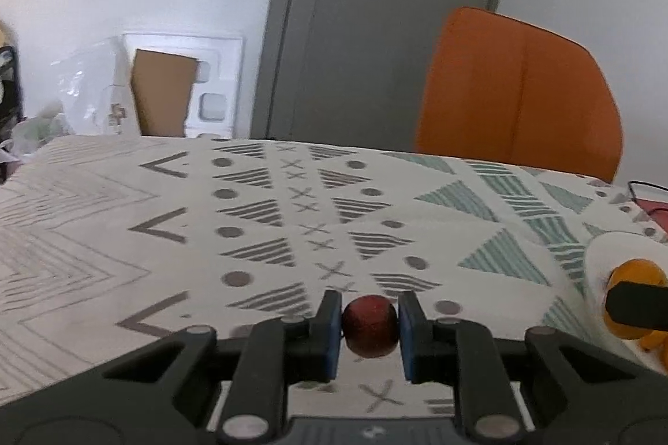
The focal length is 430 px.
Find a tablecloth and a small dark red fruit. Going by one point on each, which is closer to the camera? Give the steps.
Tablecloth: at (88, 230), depth: about 25.1 cm
Small dark red fruit: at (369, 325), depth: about 12.5 cm
Compare the depths: 12.5 < 25.1
Answer: small dark red fruit
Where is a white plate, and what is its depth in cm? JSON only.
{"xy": [631, 245], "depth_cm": 34.9}
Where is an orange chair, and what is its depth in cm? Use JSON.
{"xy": [521, 92], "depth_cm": 76.3}
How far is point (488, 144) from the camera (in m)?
0.732
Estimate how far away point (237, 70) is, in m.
1.468
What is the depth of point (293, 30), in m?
1.460
